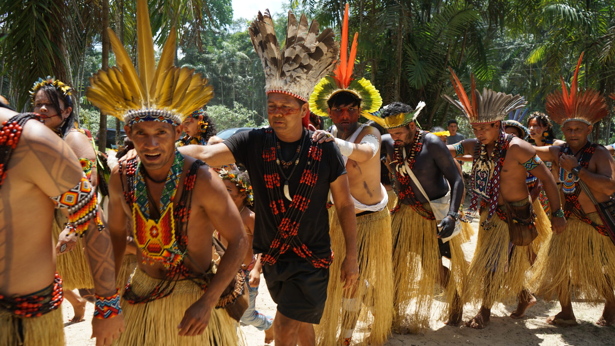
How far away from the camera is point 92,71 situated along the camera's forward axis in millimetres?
38781

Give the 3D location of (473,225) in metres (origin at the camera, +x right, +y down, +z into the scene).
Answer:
(3.34, 1.06, 9.52)

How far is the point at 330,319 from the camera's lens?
13.1 ft

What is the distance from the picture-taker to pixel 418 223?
4.73 meters

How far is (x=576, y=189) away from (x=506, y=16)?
37.5 ft

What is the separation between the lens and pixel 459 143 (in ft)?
18.2

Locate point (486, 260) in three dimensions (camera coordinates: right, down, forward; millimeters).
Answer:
(1791, 872, 4734)

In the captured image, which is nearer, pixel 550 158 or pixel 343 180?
pixel 343 180

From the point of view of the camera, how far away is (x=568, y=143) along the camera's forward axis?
512 centimetres

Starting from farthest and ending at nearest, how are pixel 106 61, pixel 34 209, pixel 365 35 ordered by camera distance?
pixel 365 35
pixel 106 61
pixel 34 209

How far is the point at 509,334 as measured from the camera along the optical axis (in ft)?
15.1

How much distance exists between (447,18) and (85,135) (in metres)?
11.5

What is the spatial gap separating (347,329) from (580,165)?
303 cm

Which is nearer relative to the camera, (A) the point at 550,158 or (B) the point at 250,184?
(B) the point at 250,184

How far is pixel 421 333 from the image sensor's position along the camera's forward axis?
4.53 meters

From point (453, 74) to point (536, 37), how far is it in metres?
14.0

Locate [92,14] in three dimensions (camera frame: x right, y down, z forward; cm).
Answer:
(-376, -277, 829)

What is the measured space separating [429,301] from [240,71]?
44.2m

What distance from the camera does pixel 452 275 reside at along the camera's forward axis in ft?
15.3

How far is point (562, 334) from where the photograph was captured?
4.61 metres

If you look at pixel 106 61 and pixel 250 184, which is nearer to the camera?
pixel 250 184

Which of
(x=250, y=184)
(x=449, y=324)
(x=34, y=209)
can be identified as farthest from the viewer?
(x=449, y=324)

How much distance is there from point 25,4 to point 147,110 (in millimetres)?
5390
